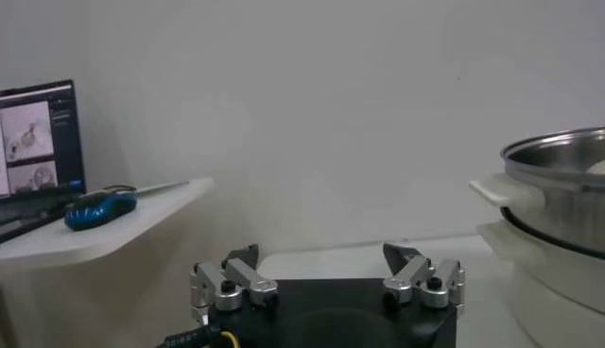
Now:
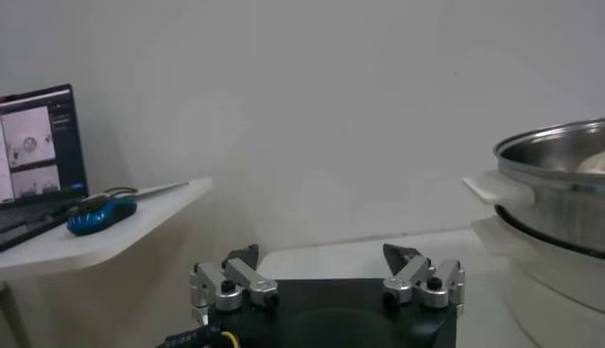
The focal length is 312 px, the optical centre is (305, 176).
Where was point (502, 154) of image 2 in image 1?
[510, 157]
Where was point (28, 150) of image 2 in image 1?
[26, 145]
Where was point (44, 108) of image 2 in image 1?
[45, 103]
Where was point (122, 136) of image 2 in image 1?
[122, 133]
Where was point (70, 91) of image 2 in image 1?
[71, 86]
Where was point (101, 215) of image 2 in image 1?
[100, 210]
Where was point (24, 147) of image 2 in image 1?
[22, 142]
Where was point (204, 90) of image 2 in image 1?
[207, 89]
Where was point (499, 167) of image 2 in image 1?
[506, 171]
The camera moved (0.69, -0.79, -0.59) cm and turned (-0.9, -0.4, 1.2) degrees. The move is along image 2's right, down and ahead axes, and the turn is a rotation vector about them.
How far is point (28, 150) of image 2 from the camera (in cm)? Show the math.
Match in image 1: (26, 145)
Lens distortion: small
With the camera's turn undone = (26, 145) rotated by (0.9, 0.4, -1.2) degrees = (29, 146)
Disparity in y = 146 − 150 = -4 px, too small to triangulate
Estimated depth ≈ 64.8 cm
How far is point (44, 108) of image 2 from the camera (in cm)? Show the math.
Match in image 1: (45, 103)
Lens distortion: small
With the camera's turn undone = (45, 103) rotated by (0.9, 0.4, -1.2) degrees = (46, 104)
Disparity in y = 104 − 108 = -4 px, too small to triangulate
Estimated depth ≈ 64.6 cm
